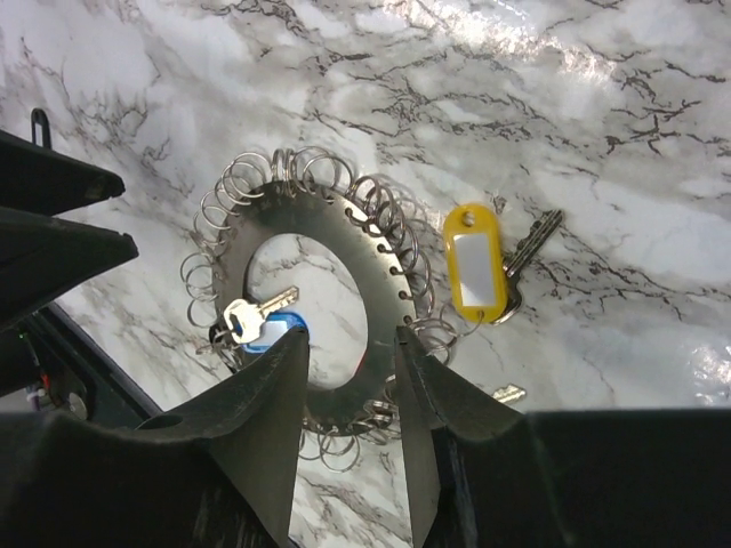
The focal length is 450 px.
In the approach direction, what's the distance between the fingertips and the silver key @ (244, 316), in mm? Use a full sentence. The silver key @ (244, 316) lies ahead of the gripper tips, along the gripper axis, by 68 millimeters.
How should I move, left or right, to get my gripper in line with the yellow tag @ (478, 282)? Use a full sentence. In this image, the yellow tag @ (478, 282) sits on the gripper's right.
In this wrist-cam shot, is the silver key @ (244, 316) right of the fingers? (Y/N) N
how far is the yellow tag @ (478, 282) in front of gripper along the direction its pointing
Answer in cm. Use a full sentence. The gripper's remaining advance to be level with the yellow tag @ (478, 282) is 3.4 centimeters.
